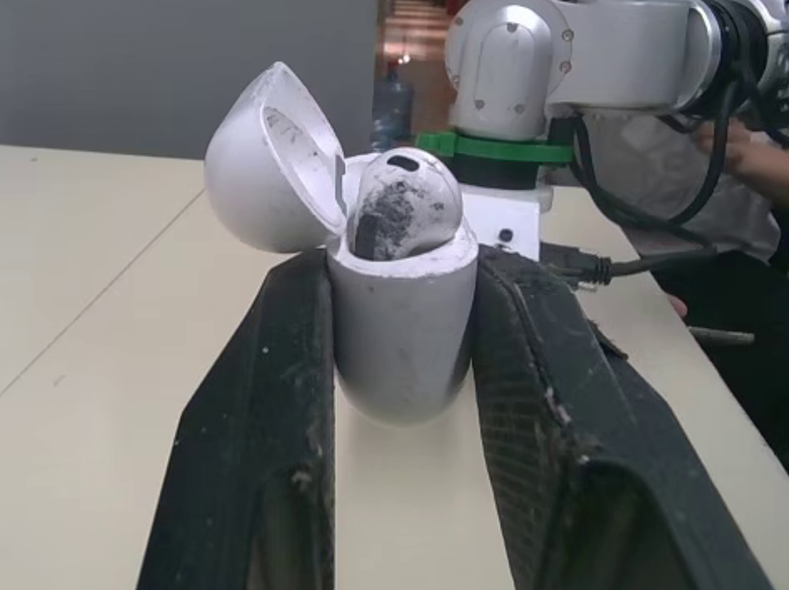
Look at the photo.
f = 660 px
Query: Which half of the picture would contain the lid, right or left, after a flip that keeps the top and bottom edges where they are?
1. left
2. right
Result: 2
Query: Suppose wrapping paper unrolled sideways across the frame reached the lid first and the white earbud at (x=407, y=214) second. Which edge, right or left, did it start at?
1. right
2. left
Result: 2
